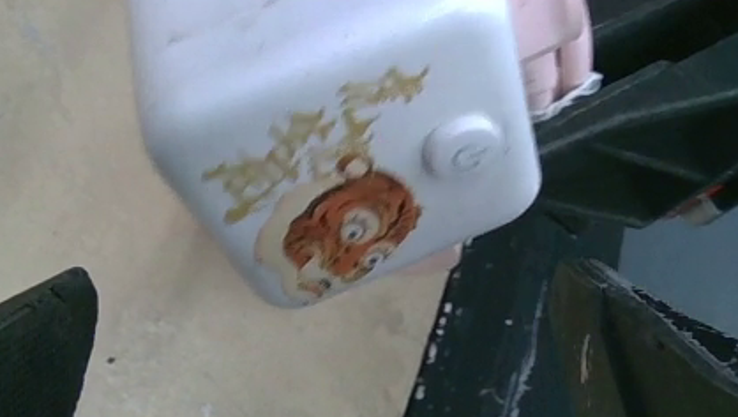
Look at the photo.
Pixel (90, 115) sits 30.1 centimeters from the camera.
Relative to the camera, pixel (385, 106) sits at a depth of 10.8 centimeters.
The vector from pixel (90, 115) to pixel (581, 303) has a length of 22.5 centimeters.
